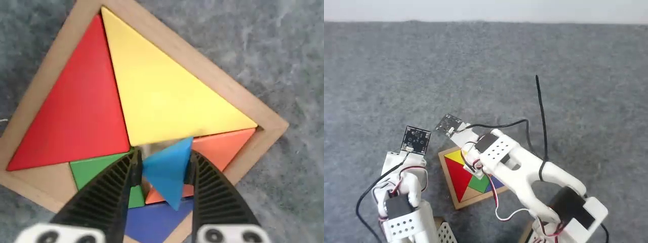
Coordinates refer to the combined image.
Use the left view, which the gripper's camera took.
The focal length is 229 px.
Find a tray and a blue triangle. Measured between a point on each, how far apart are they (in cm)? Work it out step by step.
Tray: at (271, 124), depth ≈ 13.0 cm
Blue triangle: at (164, 174), depth ≈ 11.9 cm
Difference across the image ≈ 6.5 cm
Depth difference = 13.0 - 11.9 = 1.1 cm
Total distance = √(difference across the image² + depth difference²) = √(6.5² + 1.1²) = 6.6 cm
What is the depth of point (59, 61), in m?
0.118
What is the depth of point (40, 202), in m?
0.146
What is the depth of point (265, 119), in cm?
12.9
